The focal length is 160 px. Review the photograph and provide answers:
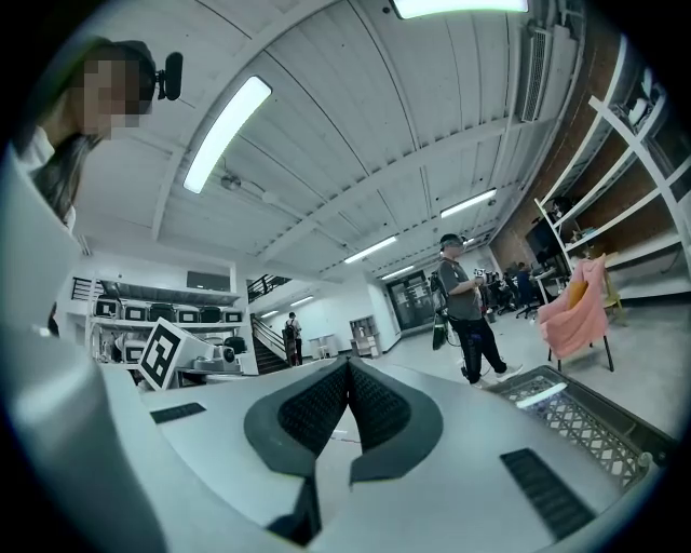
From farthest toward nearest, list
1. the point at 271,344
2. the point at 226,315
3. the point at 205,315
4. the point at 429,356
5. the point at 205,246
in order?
the point at 271,344
the point at 429,356
the point at 205,246
the point at 226,315
the point at 205,315

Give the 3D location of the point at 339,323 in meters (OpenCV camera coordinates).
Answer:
(-0.274, 1.467, 5.035)

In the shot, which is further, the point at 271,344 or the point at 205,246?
the point at 271,344

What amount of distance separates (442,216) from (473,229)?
3.04 m

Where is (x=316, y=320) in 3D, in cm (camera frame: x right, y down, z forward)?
(-102.7, 141.3, 518.6)

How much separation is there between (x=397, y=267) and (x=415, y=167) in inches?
157.58

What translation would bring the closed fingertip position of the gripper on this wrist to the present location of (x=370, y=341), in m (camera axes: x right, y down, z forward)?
(0.689, 1.895, 4.578)

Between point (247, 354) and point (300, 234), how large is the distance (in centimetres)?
209.9

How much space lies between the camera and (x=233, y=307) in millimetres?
2468

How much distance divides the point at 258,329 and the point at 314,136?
584.4cm

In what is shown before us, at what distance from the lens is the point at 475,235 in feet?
16.16

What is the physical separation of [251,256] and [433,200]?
3988 mm

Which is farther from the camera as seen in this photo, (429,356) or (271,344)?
(271,344)

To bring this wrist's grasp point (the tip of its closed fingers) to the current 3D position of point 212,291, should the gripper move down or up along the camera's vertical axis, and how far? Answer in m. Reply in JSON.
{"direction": "down", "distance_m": 0.141}

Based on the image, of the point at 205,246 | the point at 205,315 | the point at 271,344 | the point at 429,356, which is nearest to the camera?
the point at 205,315

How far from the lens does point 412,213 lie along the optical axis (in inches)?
129.96

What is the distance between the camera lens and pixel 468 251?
5.25 meters

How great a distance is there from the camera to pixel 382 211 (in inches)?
119.79

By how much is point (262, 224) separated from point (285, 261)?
1.47 metres

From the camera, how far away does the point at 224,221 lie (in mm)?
2160

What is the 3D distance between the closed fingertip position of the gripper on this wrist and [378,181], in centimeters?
248.3

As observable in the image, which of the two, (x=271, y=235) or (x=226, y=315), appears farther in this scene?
(x=271, y=235)

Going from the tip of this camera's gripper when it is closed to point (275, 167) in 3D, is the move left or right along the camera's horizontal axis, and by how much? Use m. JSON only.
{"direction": "left", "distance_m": 0.889}

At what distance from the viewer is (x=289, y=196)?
217.1cm

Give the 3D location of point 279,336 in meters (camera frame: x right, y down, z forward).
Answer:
(-2.344, 2.010, 5.101)

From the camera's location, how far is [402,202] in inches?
114.09

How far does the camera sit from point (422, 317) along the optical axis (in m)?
5.26
